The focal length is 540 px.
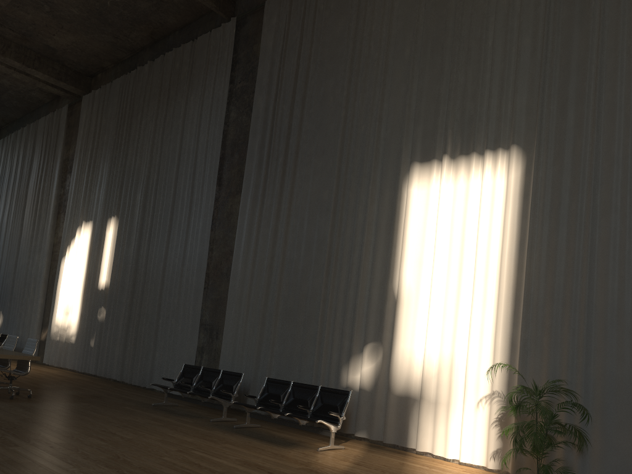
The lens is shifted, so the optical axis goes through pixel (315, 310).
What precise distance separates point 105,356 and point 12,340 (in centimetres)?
409

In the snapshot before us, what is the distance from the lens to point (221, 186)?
12124mm

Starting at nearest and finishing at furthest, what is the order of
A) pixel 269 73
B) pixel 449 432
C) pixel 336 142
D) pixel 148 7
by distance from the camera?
1. pixel 449 432
2. pixel 336 142
3. pixel 269 73
4. pixel 148 7

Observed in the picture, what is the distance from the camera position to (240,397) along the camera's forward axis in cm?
1057

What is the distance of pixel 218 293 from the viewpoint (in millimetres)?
11675

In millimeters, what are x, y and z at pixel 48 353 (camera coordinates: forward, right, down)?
(16605, -8191, 1316)

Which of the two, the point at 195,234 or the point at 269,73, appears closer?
the point at 269,73

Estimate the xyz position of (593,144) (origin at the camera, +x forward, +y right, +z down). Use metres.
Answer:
(6.74, 3.45, -2.07)

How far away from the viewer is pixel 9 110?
69.3 feet

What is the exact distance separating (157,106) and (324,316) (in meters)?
8.34

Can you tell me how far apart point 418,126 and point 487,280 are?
111 inches

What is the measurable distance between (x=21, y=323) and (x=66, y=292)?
3.32m

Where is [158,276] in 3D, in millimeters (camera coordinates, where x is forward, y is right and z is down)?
(13068, -3799, -808)

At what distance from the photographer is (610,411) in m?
6.27

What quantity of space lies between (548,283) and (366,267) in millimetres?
2956

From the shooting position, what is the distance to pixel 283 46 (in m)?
11.1

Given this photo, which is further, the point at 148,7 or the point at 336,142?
the point at 148,7

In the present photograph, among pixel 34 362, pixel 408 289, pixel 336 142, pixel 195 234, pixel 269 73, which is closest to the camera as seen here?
pixel 408 289

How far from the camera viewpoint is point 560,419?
6.61m

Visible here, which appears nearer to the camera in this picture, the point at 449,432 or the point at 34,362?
the point at 449,432

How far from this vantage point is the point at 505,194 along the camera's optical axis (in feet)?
24.6

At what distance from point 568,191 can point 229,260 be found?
6.91 metres

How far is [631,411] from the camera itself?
6135mm
